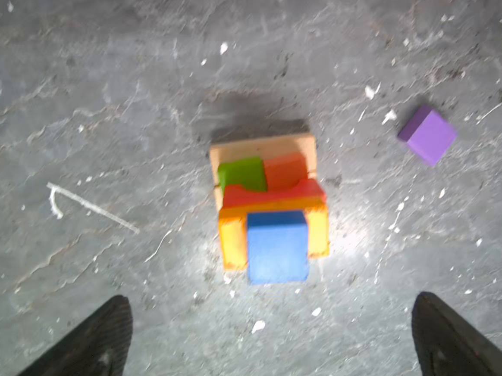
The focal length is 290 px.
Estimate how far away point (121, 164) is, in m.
0.210
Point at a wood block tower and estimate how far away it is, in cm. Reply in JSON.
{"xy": [271, 198], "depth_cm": 16.6}
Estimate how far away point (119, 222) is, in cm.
21.9
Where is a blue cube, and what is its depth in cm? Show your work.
Location: (277, 246)
Endpoints: (247, 248), (308, 247)
Size in the image = √((308 − 247)² + (248 − 247)²) = 61 px
Actual size ≈ 2.9 cm
Distance from the camera = focal length × actual size ÷ size in the image = 290 × 2.9 ÷ 61 = 13.8 cm
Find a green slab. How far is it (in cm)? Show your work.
Location: (242, 173)
Endpoints: (218, 180), (264, 173)
Size in the image = √((264 − 218)² + (180 − 173)²) = 47 px
Actual size ≈ 3.1 cm
Distance from the camera = focal length × actual size ÷ size in the image = 290 × 3.1 ÷ 47 = 19.1 cm
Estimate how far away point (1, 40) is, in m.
0.185
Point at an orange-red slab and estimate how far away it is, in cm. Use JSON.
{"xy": [287, 171], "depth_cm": 19.3}
